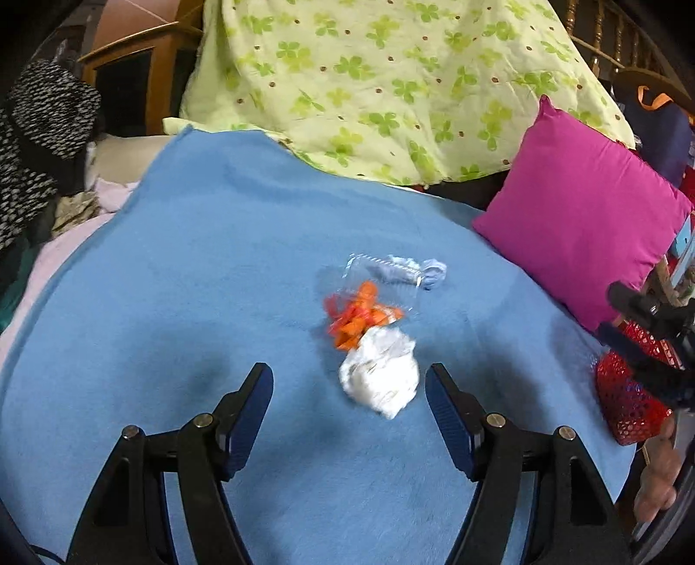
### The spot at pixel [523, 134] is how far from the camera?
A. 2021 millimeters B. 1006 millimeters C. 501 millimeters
C

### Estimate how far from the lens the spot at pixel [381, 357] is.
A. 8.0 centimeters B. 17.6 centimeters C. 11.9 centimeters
B

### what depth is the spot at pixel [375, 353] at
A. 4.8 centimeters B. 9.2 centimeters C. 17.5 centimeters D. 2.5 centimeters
C

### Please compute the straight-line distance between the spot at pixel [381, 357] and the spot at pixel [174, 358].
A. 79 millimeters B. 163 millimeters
B

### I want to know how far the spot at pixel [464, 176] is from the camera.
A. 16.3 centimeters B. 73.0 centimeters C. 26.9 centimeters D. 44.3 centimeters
B

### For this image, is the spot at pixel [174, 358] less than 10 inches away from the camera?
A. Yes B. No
A

